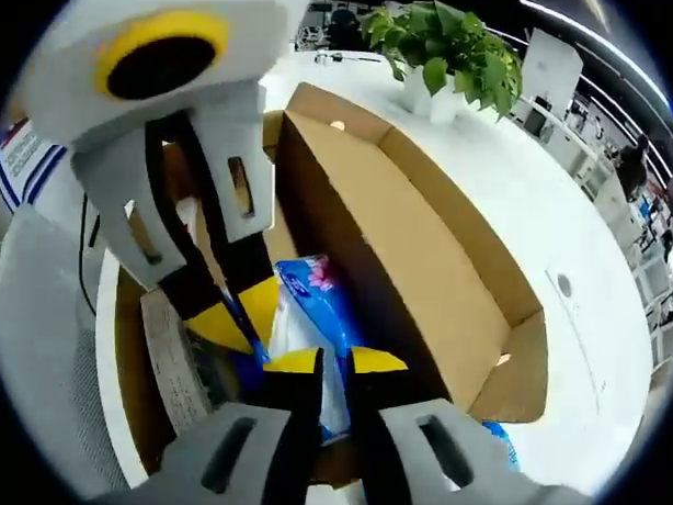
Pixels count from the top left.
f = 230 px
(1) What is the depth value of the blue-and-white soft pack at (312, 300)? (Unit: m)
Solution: 0.143
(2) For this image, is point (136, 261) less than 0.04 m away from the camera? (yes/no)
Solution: No
